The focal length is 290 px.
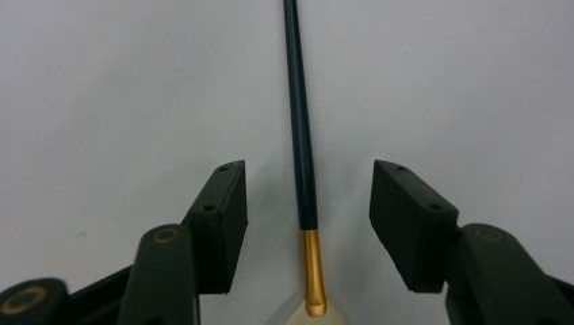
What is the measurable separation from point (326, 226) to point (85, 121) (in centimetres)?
10.7

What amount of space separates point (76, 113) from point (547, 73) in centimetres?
19.4

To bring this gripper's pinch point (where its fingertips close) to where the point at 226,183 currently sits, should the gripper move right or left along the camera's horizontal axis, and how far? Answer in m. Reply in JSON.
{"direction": "left", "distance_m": 0.027}

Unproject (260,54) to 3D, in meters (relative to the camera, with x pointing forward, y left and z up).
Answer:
(0.119, 0.011, 0.044)

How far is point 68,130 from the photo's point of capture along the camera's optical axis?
0.12m

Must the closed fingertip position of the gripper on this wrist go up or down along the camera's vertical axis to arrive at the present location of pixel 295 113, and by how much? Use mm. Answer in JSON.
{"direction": "up", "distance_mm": 27}

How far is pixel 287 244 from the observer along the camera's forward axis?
0.391 feet

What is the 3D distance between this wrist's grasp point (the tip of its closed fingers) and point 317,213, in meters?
0.01

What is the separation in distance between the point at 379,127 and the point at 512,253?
72mm

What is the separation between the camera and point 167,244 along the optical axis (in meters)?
0.07

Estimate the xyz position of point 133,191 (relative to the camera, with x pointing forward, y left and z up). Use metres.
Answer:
(0.118, 0.062, -0.012)

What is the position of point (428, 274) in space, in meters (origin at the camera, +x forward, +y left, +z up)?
(0.067, -0.033, -0.026)

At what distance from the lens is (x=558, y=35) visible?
0.396 feet

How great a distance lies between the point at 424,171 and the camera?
0.12 meters

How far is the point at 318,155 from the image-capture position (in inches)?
4.70

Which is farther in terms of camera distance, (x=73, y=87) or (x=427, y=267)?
(x=73, y=87)

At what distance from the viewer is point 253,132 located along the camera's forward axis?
0.12 metres

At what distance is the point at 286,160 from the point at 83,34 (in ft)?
0.32

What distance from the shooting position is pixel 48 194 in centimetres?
11.8

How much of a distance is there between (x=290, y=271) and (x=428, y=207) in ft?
0.23

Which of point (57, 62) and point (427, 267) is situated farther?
point (57, 62)

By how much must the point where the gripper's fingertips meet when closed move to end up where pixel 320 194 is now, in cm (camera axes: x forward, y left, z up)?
(0.6, -0.4, -0.5)

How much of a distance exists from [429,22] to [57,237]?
0.17 meters

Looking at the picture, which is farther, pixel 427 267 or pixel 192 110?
pixel 192 110

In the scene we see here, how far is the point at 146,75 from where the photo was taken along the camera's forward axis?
0.389 feet
